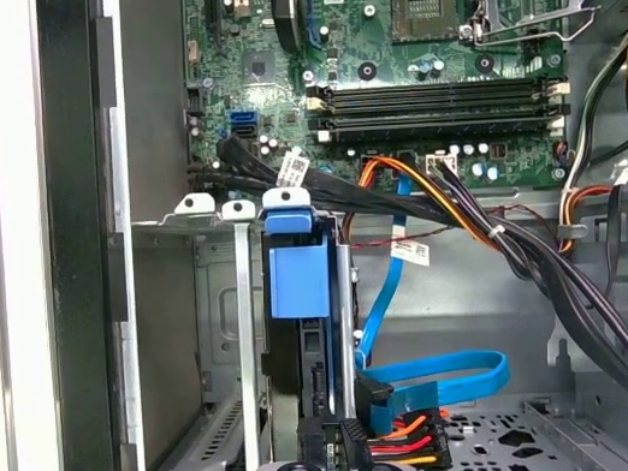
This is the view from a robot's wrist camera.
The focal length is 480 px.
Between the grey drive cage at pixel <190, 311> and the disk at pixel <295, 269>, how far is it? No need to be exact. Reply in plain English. approx 164 mm
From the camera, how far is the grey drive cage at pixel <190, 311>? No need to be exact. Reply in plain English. Roughly 316 mm from the viewpoint.
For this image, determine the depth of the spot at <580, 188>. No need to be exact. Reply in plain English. The depth is 293 mm.
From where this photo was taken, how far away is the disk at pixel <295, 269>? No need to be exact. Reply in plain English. Looks like 176 mm.
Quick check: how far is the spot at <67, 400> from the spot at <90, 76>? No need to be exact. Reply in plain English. Roughly 114 mm in a straight line.
